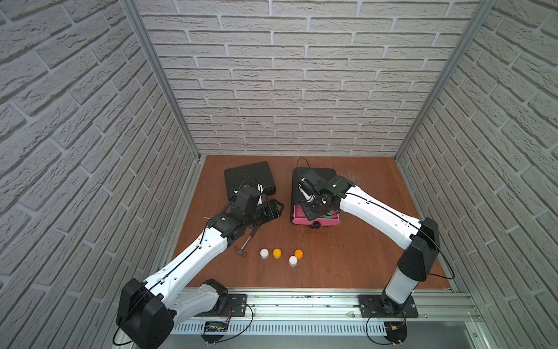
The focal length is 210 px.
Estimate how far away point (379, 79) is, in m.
0.919
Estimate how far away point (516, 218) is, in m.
0.614
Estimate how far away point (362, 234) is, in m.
0.929
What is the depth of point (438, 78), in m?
0.898
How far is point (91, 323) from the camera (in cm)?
60.1
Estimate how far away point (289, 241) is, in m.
0.914
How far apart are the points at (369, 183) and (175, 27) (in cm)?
108.6
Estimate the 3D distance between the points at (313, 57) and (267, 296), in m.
0.947
